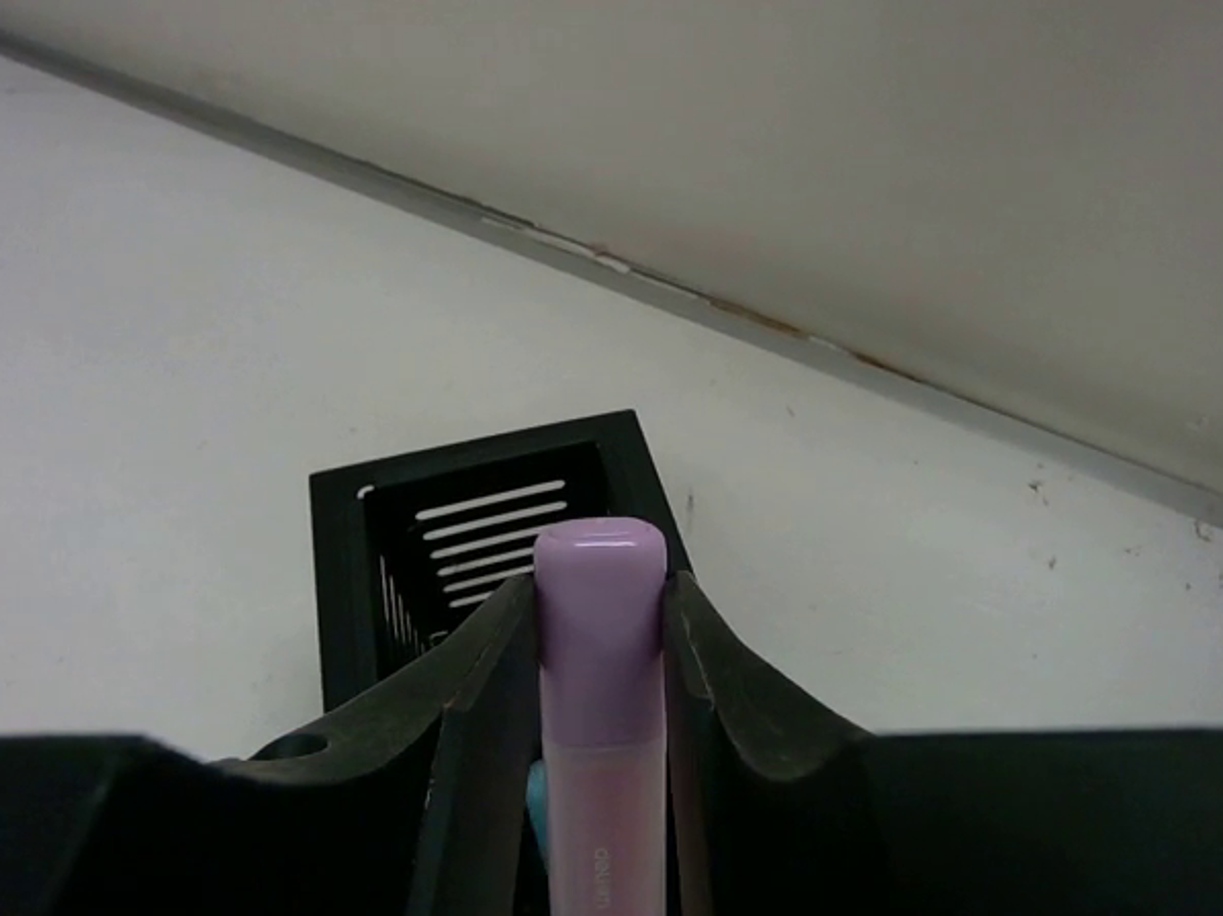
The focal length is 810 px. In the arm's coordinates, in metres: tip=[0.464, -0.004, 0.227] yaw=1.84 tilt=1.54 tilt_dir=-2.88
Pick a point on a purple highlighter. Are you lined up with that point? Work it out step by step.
Purple highlighter: pixel (596, 706)
Going straight down, the gripper lands at: (603, 592)
Offset right in the picture ≈ -0.002 m
Offset up in the picture ≈ -0.018 m
Picture right, in the arm's axes = (cos(yaw), sin(yaw)) = (cos(1.84), sin(1.84)) = (-0.266, 0.964)
Picture up, in the arm's axes = (-sin(yaw), cos(yaw)) = (-0.964, -0.266)
Move = offset right × picture right + offset up × picture up = -0.002 × (-0.266, 0.964) + (-0.018) × (-0.964, -0.266) = (0.018, 0.003) m
Target = tip + move = (0.464, -0.004) + (0.018, 0.003) = (0.482, -0.001) m
Distance to move = √(0.018² + 0.003²) = 0.018 m
Lined up (within 0.02 m)? 0.018 < 0.02, so yes
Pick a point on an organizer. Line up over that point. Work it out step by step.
Organizer: pixel (477, 528)
Going straight down, the gripper lands at: (603, 592)
Offset right in the picture ≈ -0.045 m
Offset up in the picture ≈ 0.085 m
Picture right, in the arm's axes = (cos(yaw), sin(yaw)) = (cos(1.84), sin(1.84)) = (-0.266, 0.964)
Picture up, in the arm's axes = (-sin(yaw), cos(yaw)) = (-0.964, -0.266)
Move = offset right × picture right + offset up × picture up = -0.045 × (-0.266, 0.964) + 0.085 × (-0.964, -0.266) = (-0.070, -0.066) m
Target = tip + move = (0.464, -0.004) + (-0.070, -0.066) = (0.394, -0.070) m
Distance to move = √((-0.070)² + (-0.066)²) = 0.096 m
Lined up to begin with (within 0.02 m)? 0.096 ≥ 0.02, so no
